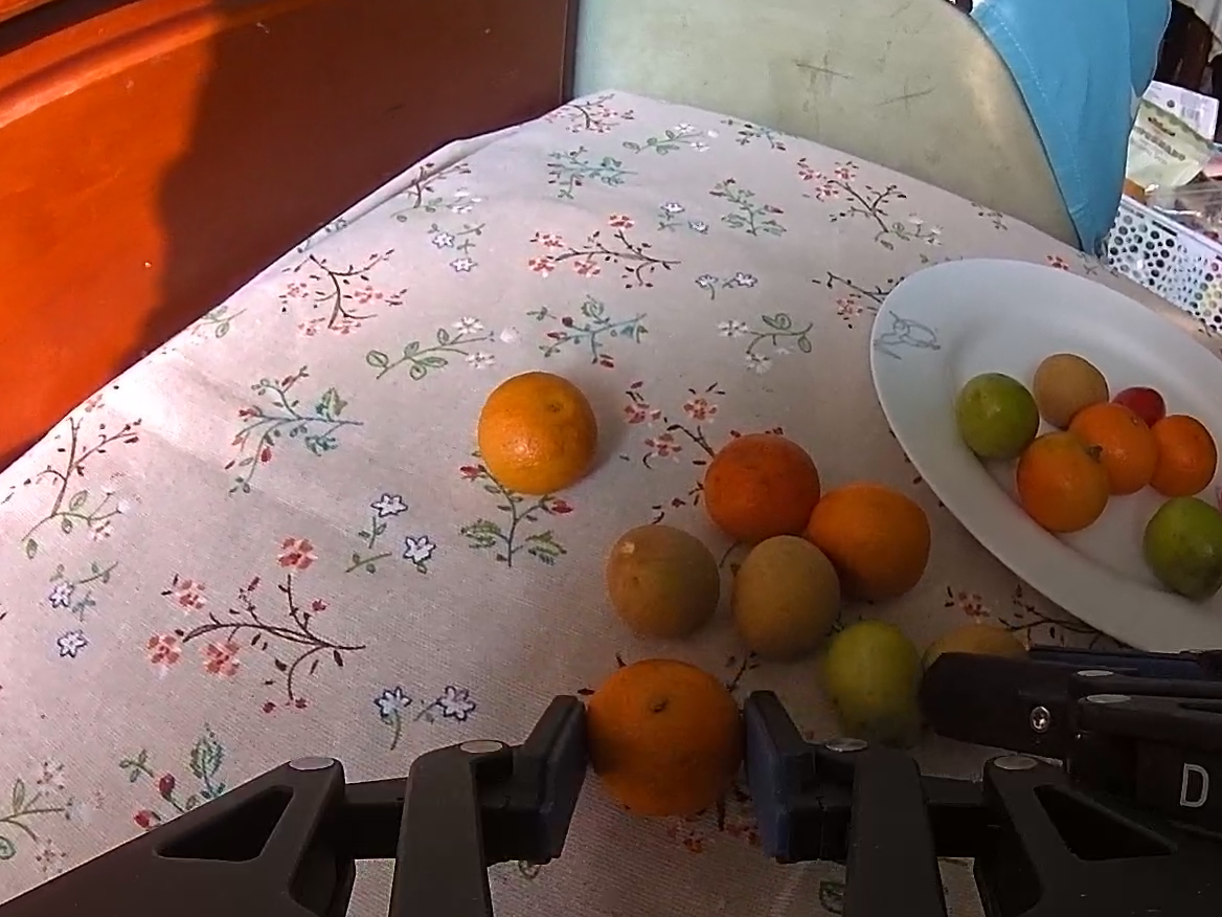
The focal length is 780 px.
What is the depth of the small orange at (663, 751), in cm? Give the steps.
Real span ≈ 3.3 cm
Edges: (663, 658), (663, 818)
Span in pixels = 818 - 658 = 160 px
Distance from the camera = focal length * real span / span in pixels = 780 * 3.3 / 160 = 16.1 cm
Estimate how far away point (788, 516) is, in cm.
20.6
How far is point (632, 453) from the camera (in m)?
0.238
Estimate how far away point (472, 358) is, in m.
0.259
